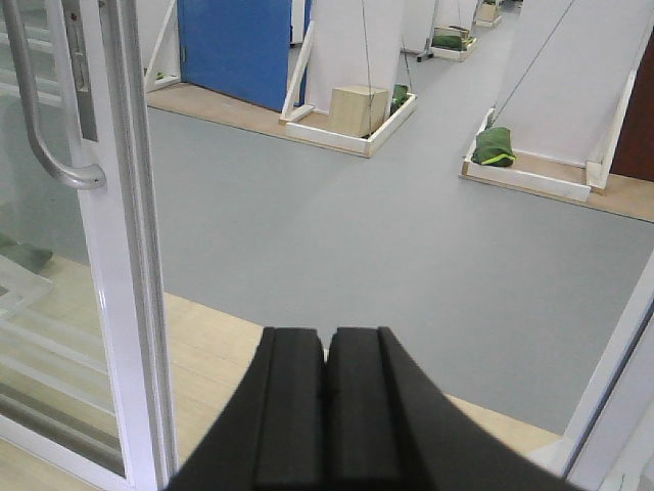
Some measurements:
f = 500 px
Query: For the log: distance between the spot at pixel column 361, row 263 and the spot at pixel column 276, row 144 in m?
Result: 1.16 m
Query: Report the depth difference of the spot at pixel column 297, row 208 with respect to the spot at pixel column 326, row 458. [m]
Result: 2.16 m
Query: From the camera, how far is the spot at pixel column 375, row 266 in m?
Result: 1.90 m
Query: From where this photo was taken, how far away is the spot at pixel column 338, row 180 in m?
Result: 2.49 m
Query: At what distance from the camera does the spot at pixel column 572, row 241 appear in m?
Result: 2.15 m
Query: how far apart the spot at pixel column 375, row 266 and the spot at pixel column 297, row 208
[m]
Result: 0.51 m
Query: Judging by depth only, is the spot at pixel column 276, row 144 nearer to the viewer than the spot at pixel column 361, row 263?
Result: nope
